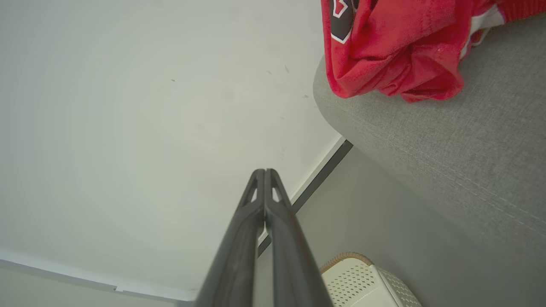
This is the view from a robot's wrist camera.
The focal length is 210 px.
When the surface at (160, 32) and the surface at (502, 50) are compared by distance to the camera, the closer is the surface at (502, 50).
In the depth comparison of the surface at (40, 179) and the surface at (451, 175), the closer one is the surface at (451, 175).
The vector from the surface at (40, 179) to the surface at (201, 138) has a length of 20.2 inches.
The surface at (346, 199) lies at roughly 26.1 inches from the camera.
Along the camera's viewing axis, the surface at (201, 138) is 24.1 inches out.
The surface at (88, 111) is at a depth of 20.8 inches.
